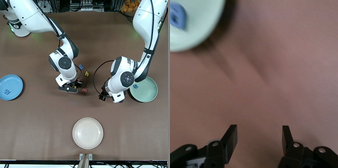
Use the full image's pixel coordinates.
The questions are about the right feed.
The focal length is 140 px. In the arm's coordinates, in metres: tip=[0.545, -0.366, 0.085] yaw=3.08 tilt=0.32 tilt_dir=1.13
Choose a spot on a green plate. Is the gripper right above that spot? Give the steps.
Green plate: at (202, 25)
Spot straight below the gripper: (268, 99)
Offset right in the image ≈ -0.090 m
Offset up in the image ≈ 0.125 m
Image right, in the arm's axes = (cos(yaw), sin(yaw)) = (cos(3.08), sin(3.08)) = (-0.998, 0.062)
Image up, in the arm's axes = (-sin(yaw), cos(yaw)) = (-0.062, -0.998)
Move = offset right × image right + offset up × image up = -0.090 × (-0.998, 0.062) + 0.125 × (-0.062, -0.998) = (0.082, -0.130) m
Goal = tip + move = (0.545, -0.366) + (0.082, -0.130) = (0.627, -0.496) m
Distance to move = √(0.082² + (-0.130)²) = 0.154 m
Lined up (within 0.02 m)? 0.154 ≥ 0.02, so no
